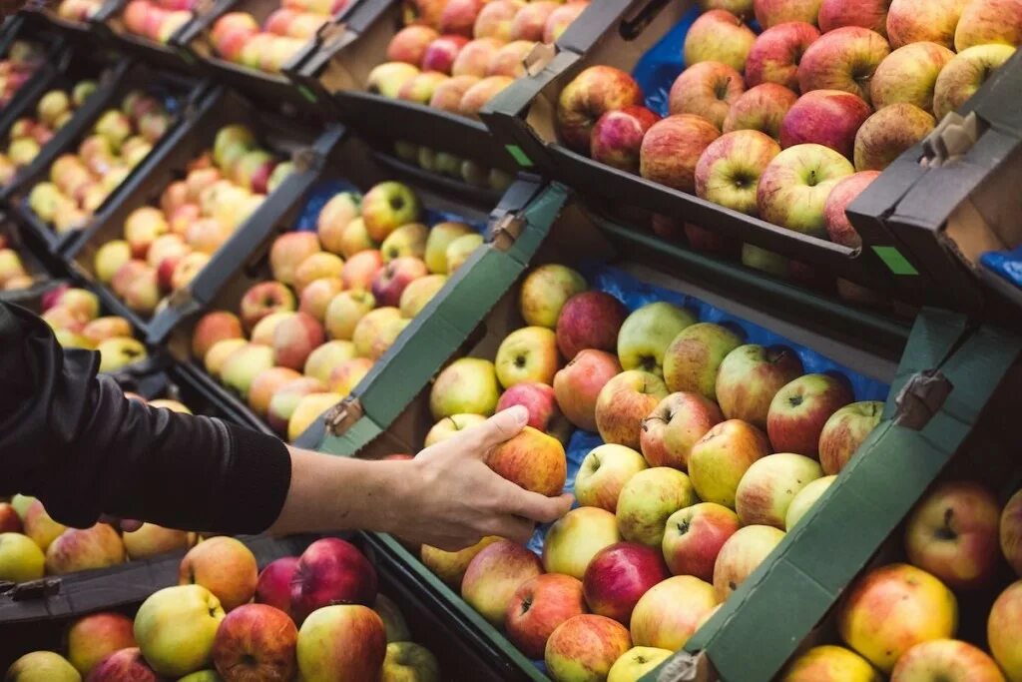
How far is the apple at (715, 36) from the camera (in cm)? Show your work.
Edges: (684, 41), (755, 40)
Real span ≈ 18.2 cm
Span in pixels = √((755 - 684)² + (41 - 40)²) = 71 px
Focal length ≈ 1140 px
Distance from the camera = focal length × real span / span in pixels = 1140 × 18.2 / 71 = 292.2 cm
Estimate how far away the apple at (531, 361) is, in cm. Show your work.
Edges: (494, 358), (560, 358)
Real span ≈ 17.4 cm
Span in pixels = 560 - 494 = 66 px
Distance from the camera = focal length × real span / span in pixels = 1140 × 17.4 / 66 = 300.5 cm
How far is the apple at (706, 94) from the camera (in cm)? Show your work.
Edges: (673, 82), (736, 99)
Real span ≈ 16.1 cm
Span in pixels = √((736 - 673)² + (99 - 82)²) = 65 px
Distance from the camera = focal length × real span / span in pixels = 1140 × 16.1 / 65 = 282.4 cm
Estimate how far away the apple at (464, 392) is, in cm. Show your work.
Edges: (431, 389), (499, 389)
Real span ≈ 18.2 cm
Span in pixels = 499 - 431 = 68 px
Distance from the camera = focal length × real span / span in pixels = 1140 × 18.2 / 68 = 305.1 cm
